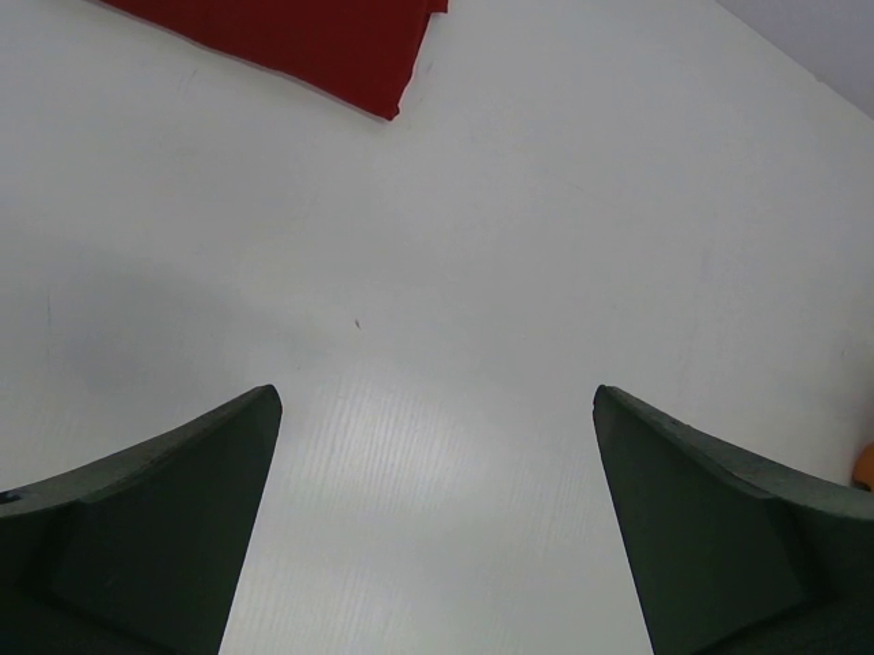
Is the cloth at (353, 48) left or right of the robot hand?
left

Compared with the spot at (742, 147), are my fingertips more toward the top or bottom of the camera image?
Bottom.

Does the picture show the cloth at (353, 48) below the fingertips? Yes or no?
No.

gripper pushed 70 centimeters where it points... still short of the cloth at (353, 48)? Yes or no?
No.

